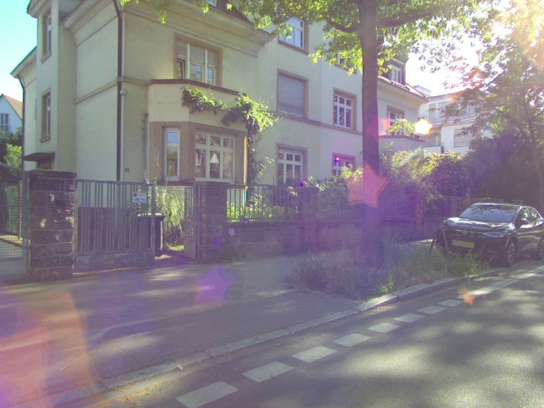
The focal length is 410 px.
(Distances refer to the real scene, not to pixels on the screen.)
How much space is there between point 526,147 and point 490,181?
3.80 metres

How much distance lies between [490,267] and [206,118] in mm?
9365

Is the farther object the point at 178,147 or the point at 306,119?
the point at 306,119

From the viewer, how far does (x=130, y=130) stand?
13091 millimetres

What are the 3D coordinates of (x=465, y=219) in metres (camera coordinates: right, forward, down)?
(5.31, 11.48, 0.40)

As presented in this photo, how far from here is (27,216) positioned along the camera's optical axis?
679 centimetres

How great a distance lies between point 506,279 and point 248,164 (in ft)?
33.8

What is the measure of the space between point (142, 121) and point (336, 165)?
10.9 meters

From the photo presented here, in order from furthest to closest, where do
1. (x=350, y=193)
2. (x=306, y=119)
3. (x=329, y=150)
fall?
1. (x=329, y=150)
2. (x=306, y=119)
3. (x=350, y=193)

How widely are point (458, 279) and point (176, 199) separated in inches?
323

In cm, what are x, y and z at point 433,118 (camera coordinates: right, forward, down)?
(1631, 4200, -828)

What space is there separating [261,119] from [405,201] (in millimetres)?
6300

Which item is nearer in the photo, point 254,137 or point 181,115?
point 181,115

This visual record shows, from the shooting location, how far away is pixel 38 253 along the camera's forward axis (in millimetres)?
6758

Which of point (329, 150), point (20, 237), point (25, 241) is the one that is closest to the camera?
point (25, 241)

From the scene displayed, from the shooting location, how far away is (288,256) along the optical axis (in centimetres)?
1039

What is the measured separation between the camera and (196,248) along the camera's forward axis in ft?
30.4

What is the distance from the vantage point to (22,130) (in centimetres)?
2159

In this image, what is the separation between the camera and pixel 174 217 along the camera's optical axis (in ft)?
39.7

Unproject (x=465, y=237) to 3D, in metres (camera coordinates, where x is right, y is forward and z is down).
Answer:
(5.10, 10.99, 0.86)

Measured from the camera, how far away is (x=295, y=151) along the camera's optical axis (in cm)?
1900

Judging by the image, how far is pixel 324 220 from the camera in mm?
12110
